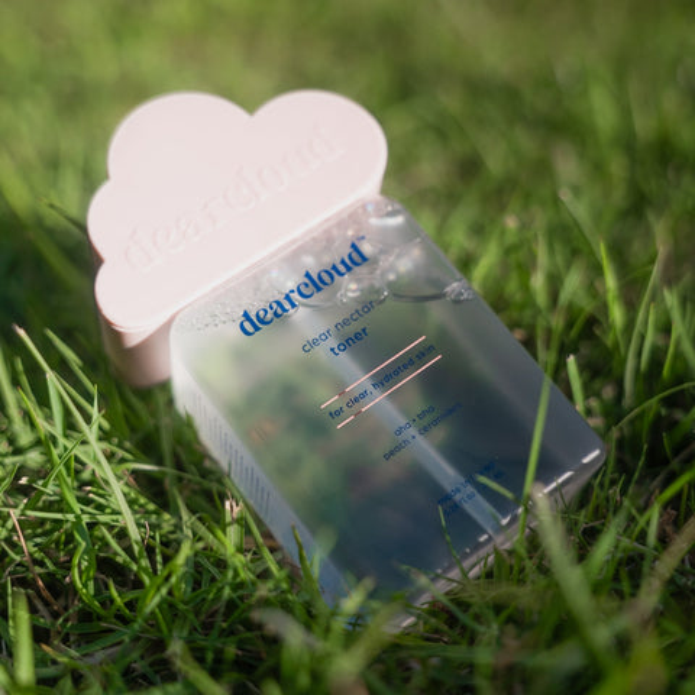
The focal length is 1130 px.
**Question:** Tell me if the clear plastic bottle seen at 319,339 would slide into a 4 centimeters opening without touching the sides. Reply YES or NO.
**Answer:** NO

**Question:** The cloud shaped cap length (centimeters)? Roughly is fine.
**Answer:** 9 centimeters

**Question:** How far are the cloud shaped cap seen at 215,201 and the clear plastic bottle seen at 319,339 from each other (centimeters)? Roughly is fine.
**Answer:** 5 centimeters

**Question:** Camera distance of the clear plastic bottle seen at 319,339 (centimeters)? Roughly is fine.
**Answer:** 29 centimeters

**Question:** Compute the real length of the clear plastic bottle seen at 319,339. Report lengths in centimeters. Roughly is fine.
**Answer:** 14 centimeters

